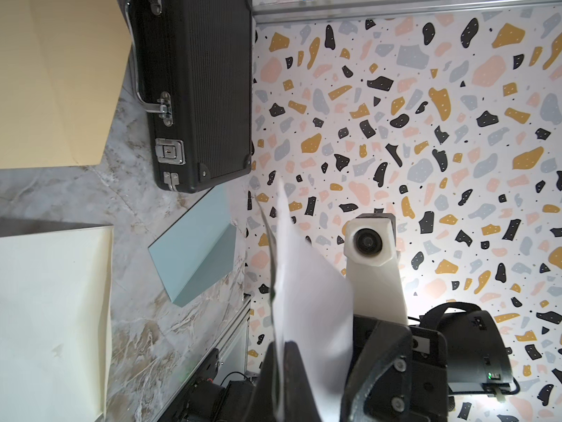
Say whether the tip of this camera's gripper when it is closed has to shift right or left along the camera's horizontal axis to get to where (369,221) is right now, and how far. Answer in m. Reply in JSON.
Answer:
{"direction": "right", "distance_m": 0.065}

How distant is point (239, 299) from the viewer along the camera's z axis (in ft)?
2.176

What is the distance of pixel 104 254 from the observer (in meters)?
0.266

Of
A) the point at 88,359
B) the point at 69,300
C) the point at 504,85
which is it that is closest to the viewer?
the point at 69,300

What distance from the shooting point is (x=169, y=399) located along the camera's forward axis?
0.409 meters

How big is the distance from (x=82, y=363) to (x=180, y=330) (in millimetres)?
173

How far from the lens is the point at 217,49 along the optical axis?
0.323m

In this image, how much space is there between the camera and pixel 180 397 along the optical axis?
1.405 feet

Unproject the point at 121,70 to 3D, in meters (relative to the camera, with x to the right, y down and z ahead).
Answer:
(-0.149, -0.122, 0.227)

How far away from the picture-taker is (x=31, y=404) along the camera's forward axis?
202mm

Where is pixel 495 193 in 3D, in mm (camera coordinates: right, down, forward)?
(517, -40, 563)

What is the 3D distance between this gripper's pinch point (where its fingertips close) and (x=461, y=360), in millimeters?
193

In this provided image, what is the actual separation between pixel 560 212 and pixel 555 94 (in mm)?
248

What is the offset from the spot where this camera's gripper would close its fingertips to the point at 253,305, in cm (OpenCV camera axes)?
(-8.9, 23.1, 65.7)

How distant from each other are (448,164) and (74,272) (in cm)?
71.8

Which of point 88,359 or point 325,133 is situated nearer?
point 88,359

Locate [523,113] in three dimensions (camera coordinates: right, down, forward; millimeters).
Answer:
(536, -202, 522)

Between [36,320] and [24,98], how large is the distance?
17.2 cm

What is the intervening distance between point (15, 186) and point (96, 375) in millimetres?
212

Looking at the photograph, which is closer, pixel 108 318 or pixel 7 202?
pixel 7 202

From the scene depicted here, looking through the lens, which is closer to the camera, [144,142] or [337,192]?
[144,142]

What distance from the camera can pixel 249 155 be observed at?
460 mm

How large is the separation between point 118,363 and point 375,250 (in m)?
0.344

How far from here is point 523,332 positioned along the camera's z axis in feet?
1.970

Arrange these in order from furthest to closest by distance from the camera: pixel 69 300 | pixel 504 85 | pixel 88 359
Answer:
pixel 504 85, pixel 88 359, pixel 69 300

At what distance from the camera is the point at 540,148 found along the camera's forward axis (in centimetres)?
52.7

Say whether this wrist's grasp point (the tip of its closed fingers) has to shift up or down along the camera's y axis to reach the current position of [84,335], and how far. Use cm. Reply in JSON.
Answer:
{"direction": "down", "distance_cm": 6.8}
